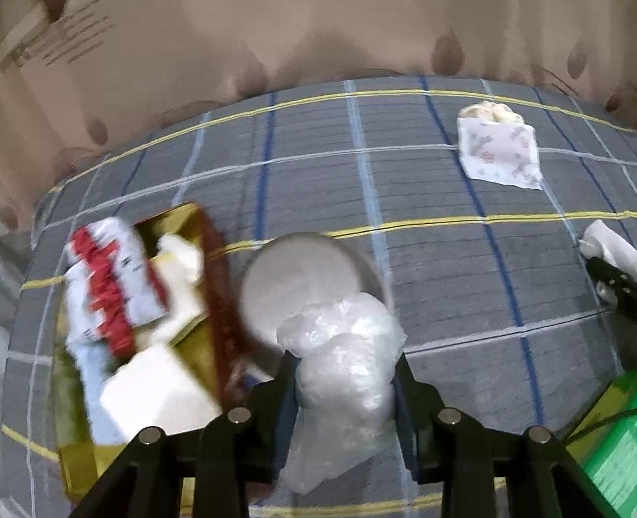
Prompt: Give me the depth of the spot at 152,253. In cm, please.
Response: 25.3

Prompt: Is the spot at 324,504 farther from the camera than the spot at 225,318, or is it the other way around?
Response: spot at 225,318

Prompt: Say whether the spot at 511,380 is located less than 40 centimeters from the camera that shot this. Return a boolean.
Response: true

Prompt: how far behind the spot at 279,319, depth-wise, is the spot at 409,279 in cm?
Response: 4.4

